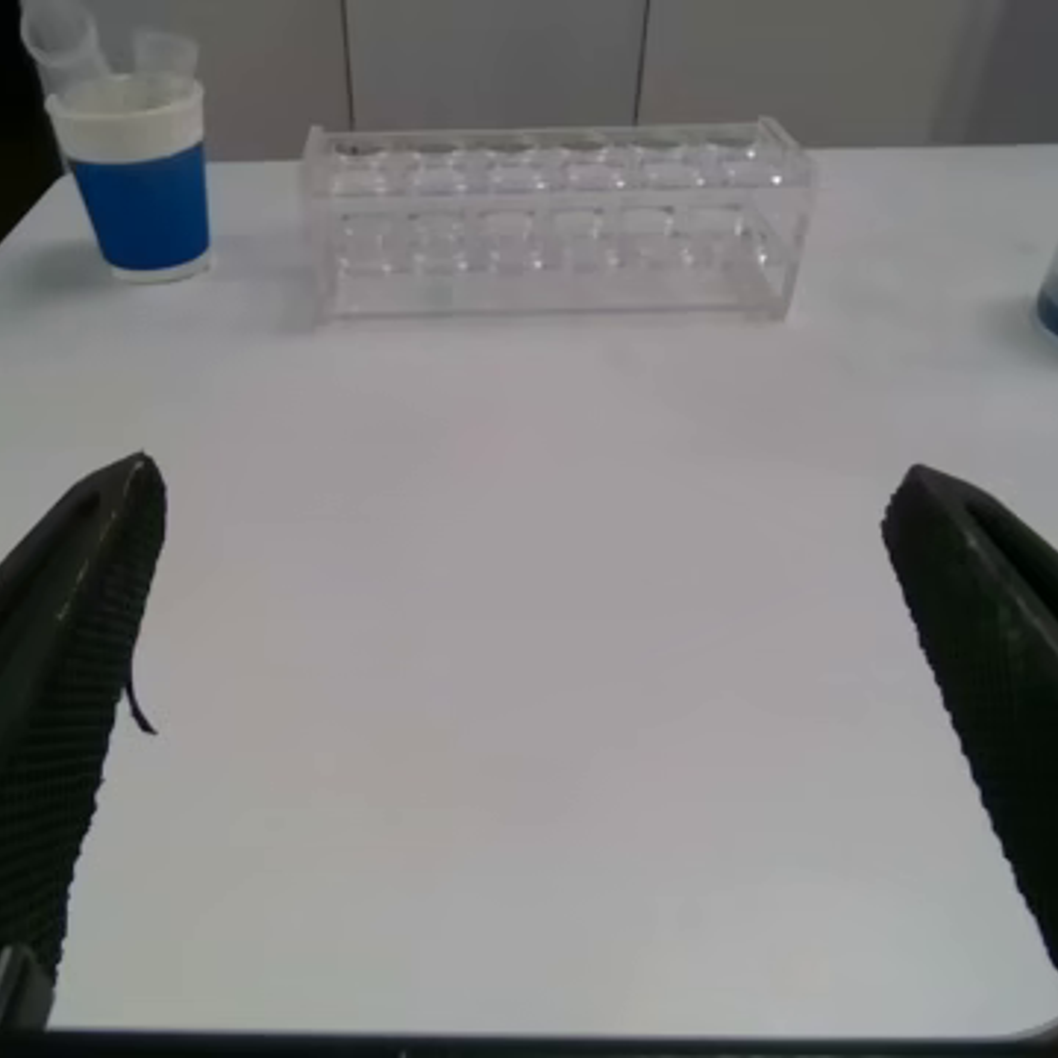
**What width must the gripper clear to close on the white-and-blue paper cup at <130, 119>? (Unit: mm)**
63mm

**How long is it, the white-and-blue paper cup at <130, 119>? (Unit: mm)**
100mm

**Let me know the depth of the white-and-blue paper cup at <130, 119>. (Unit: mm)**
454mm

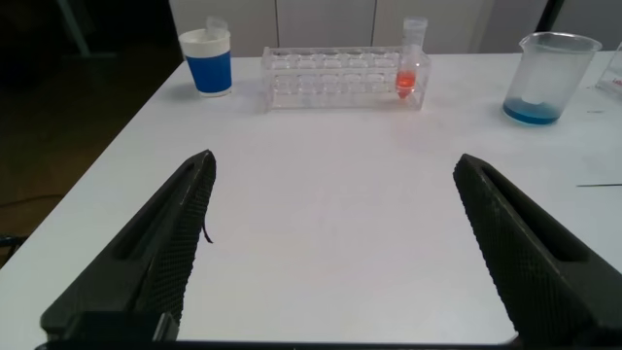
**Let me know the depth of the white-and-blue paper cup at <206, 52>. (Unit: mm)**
468mm

